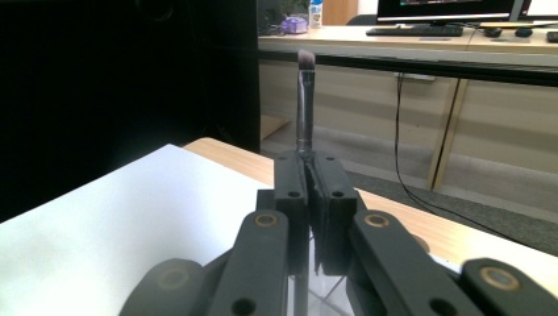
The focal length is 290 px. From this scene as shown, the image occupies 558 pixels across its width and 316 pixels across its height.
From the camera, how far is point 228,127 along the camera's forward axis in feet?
5.209

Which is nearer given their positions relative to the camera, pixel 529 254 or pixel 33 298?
pixel 33 298

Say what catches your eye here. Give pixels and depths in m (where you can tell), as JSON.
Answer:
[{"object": "keyboard", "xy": [415, 30], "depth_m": 1.337}, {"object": "brush", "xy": [304, 99]}]

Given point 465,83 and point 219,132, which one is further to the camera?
point 219,132

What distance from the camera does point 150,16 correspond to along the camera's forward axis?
1.187 meters

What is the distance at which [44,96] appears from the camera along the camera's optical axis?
92.5cm

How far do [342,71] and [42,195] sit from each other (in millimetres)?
1386

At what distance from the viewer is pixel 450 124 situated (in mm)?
1295

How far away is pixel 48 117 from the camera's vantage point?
37.19 inches

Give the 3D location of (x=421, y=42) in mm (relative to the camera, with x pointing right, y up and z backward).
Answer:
(587, 470, -1155)

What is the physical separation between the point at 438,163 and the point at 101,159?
153.0 cm

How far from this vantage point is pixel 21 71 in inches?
34.15

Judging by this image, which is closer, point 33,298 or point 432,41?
point 33,298

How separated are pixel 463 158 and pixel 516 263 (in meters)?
1.293

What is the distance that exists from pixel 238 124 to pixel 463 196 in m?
1.228

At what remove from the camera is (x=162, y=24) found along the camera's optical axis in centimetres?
123.1

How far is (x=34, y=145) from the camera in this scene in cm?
93.1

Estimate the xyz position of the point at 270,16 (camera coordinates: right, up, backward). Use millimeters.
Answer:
(-49, 943, -1894)
